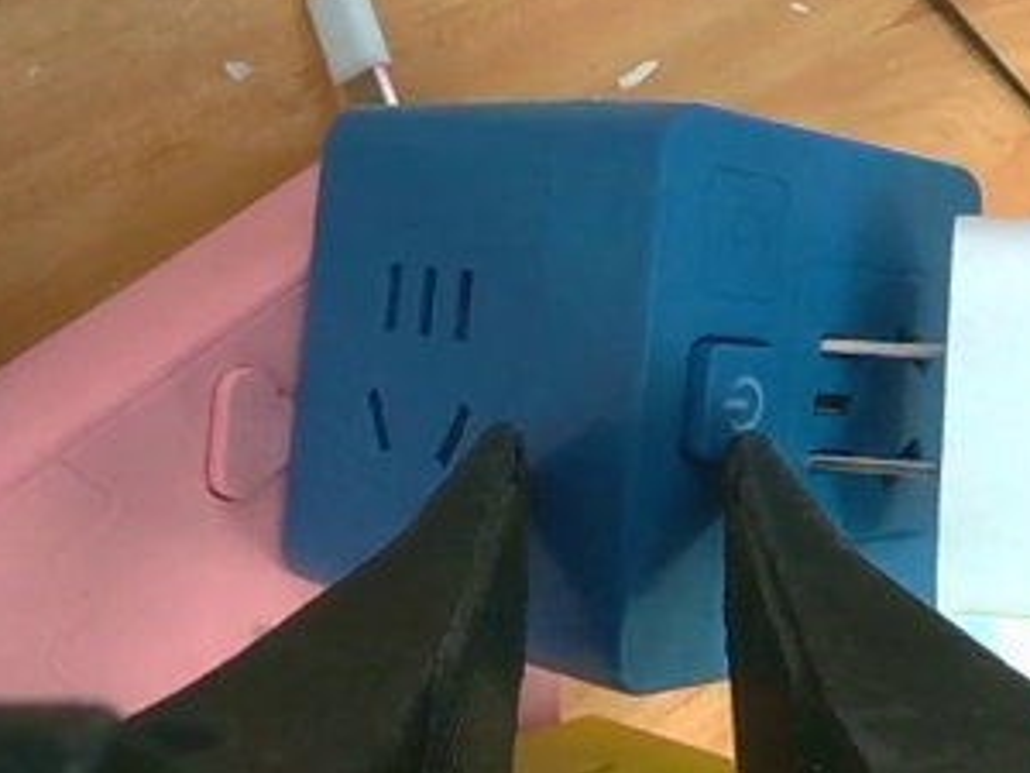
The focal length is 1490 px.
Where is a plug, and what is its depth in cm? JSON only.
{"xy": [616, 276], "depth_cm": 14.8}
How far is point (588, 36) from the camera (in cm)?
24.9
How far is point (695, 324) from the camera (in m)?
0.15
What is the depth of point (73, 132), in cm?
20.4
